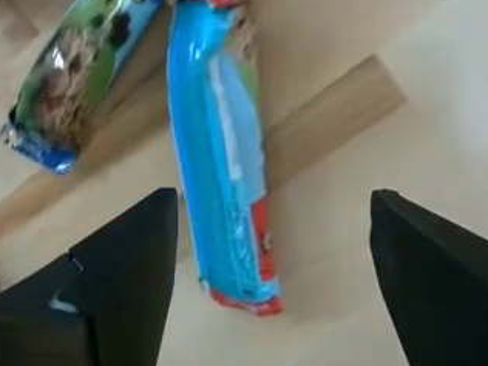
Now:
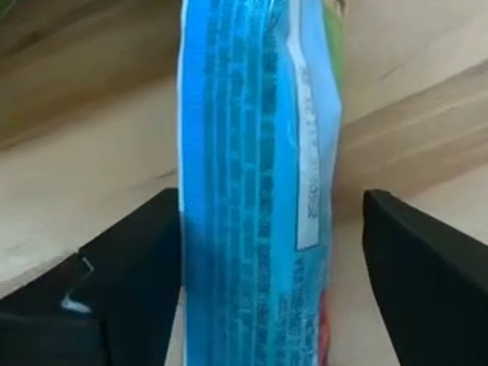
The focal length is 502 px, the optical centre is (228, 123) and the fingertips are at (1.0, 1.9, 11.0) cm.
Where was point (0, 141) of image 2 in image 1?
[112, 157]
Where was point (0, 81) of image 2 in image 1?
[108, 127]
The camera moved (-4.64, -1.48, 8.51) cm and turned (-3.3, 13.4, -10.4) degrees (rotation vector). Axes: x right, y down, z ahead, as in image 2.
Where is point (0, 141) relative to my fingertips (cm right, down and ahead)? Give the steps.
Match in image 1: (112, 157)
Lens distortion: small
With the camera's turn undone = (112, 157) rotated by (3.3, -13.4, 10.4) degrees = (-23, 95)
Parallax in y = 95 - 141 = -46 px
Pixels from centre = 95 - 123 = -28 px
Depth = (focal length * move down - pixels from centre * move ahead) / parallax = (502 * (-1.48) - (-28) * 8.51) / (-46) = (-742.96 - (-238.28)) / (-46) = -504.68 / (-46) = 11.0 cm
Right of the camera = (x - centre x) * depth / focal length = (0 - 228) * 11.0 / 502 = -5.0 cm
Down from the camera = (y - centre y) * depth / focal length = (141 - 123) * 11.0 / 502 = 0.4 cm
From the fingertips = (right, down, depth) - fingertips = (-5.0, 0.4, 11.0) - (1.0, 1.9, 11.0) = (-6.0, -1.5, 0.0) cm
Between the fingers? no
